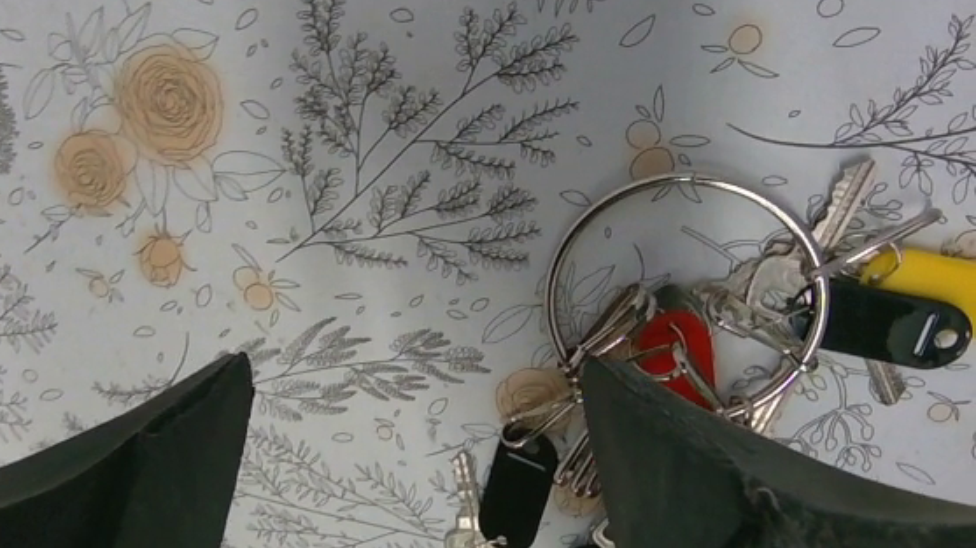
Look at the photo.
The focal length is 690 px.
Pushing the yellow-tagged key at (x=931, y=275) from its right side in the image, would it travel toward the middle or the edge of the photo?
The middle
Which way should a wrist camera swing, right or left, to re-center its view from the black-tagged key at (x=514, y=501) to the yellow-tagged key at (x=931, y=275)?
Right
